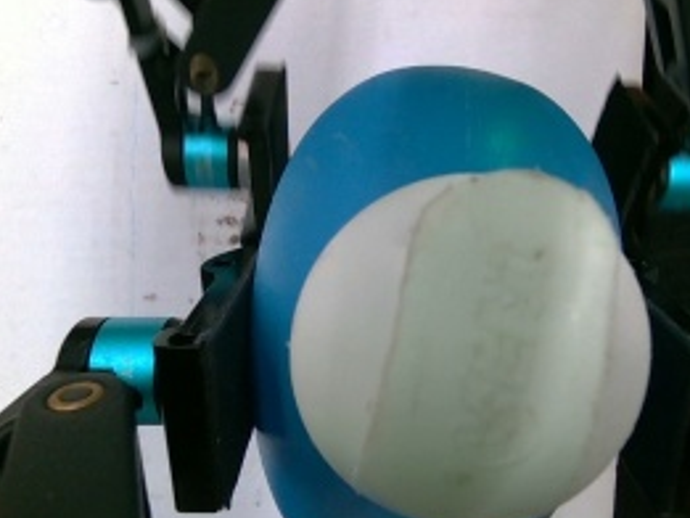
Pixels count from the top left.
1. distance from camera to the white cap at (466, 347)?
6 centimeters.
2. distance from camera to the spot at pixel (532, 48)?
35 centimeters.
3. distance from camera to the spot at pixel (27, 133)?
34 centimeters.
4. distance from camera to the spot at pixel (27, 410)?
7 centimeters.
